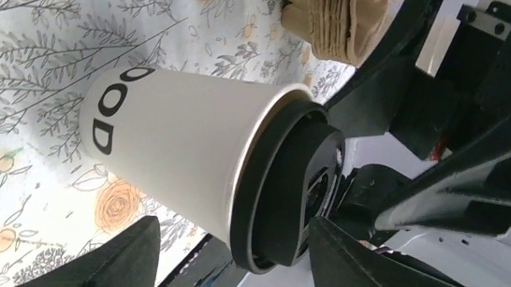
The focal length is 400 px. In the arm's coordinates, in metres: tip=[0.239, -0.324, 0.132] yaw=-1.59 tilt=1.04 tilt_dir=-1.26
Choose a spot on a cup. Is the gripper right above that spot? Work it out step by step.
Cup: pixel (185, 132)
Spot straight below the gripper: (33, 135)
Error right in the image ≈ 0.025 m
Error up in the image ≈ 0.012 m
Image right, in the arm's axes = (cos(yaw), sin(yaw)) = (cos(-1.59), sin(-1.59)) = (-0.019, -1.000)
Image up, in the arm's axes = (-sin(yaw), cos(yaw)) = (1.000, -0.019)
Move = error right * image right + error up * image up = 0.025 * (-0.019, -1.000) + 0.012 * (1.000, -0.019) = (0.012, -0.025) m
New position = tip + move = (0.239, -0.324) + (0.012, -0.025) = (0.251, -0.349) m
Length of the move = sqrt(0.012^2 + (-0.025)^2) = 0.028 m
Lined up (within 0.02 m)? 0.028 >= 0.02, so no
